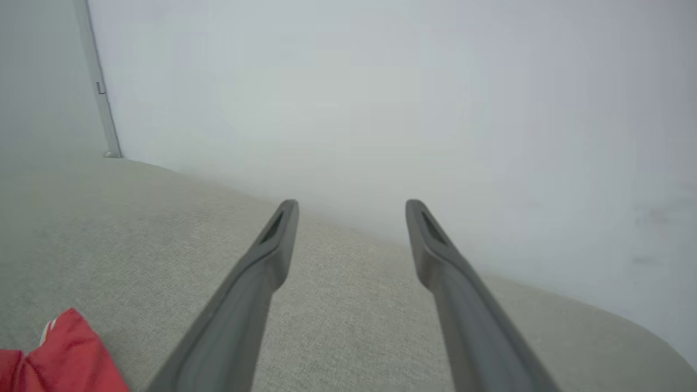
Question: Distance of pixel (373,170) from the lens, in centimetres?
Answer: 59cm

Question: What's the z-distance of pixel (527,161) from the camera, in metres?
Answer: 0.48m

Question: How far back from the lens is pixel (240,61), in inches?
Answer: 24in

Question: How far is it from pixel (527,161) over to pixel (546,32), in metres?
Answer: 0.21m

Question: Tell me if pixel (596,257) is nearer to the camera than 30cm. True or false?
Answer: False

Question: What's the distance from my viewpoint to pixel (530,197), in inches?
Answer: 20in

